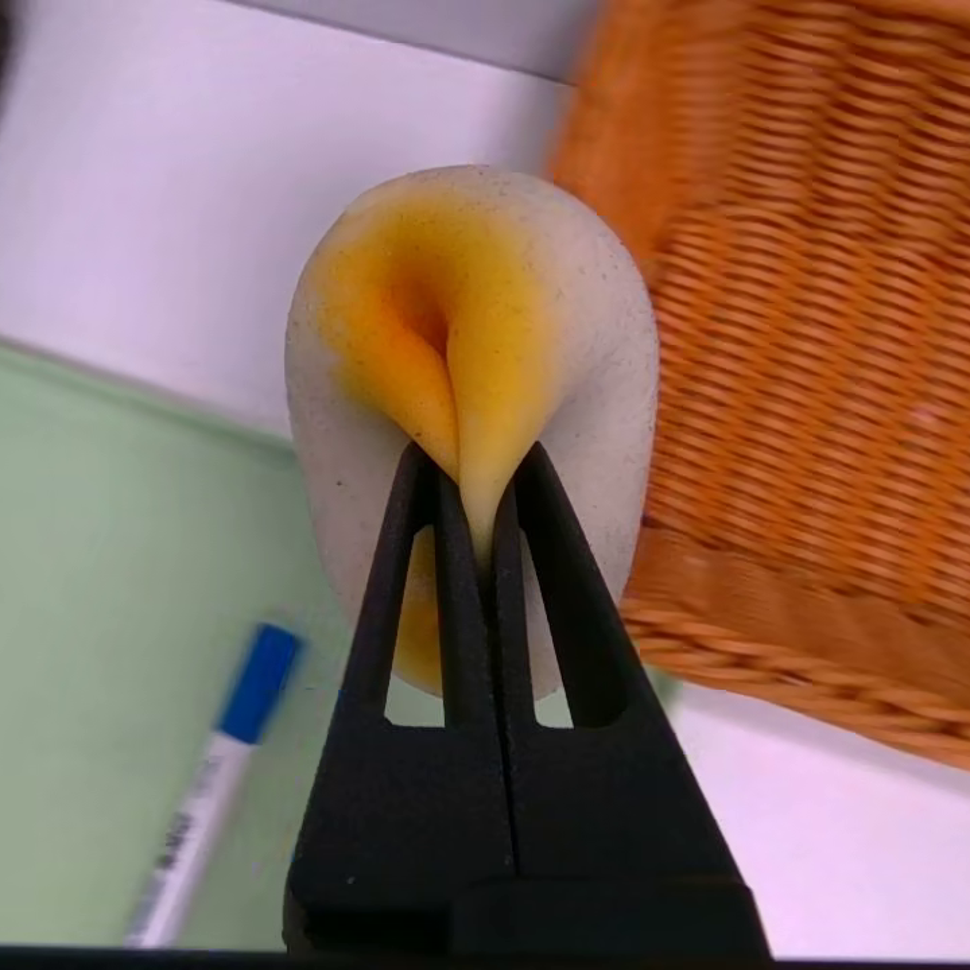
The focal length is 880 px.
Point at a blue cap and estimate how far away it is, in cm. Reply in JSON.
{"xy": [264, 675], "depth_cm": 29.1}
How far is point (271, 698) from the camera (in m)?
0.293
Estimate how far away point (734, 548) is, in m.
0.289
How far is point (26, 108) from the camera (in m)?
0.359
